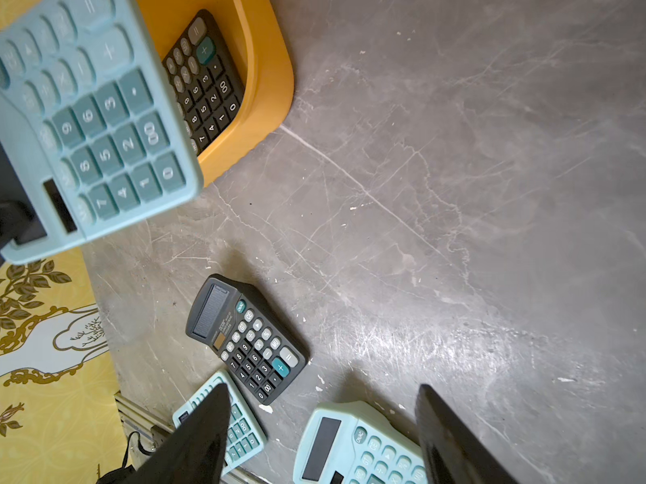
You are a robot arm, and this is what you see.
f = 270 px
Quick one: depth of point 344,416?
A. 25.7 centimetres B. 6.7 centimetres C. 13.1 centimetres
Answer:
A. 25.7 centimetres
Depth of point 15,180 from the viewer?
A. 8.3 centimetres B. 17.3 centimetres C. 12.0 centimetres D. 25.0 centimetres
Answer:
B. 17.3 centimetres
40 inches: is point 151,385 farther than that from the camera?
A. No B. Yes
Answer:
A. No
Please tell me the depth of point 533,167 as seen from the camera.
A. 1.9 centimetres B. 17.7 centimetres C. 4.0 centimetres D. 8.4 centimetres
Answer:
B. 17.7 centimetres
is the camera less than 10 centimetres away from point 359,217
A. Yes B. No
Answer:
B. No
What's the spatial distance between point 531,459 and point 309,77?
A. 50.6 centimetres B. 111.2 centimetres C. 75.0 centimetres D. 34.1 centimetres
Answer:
D. 34.1 centimetres
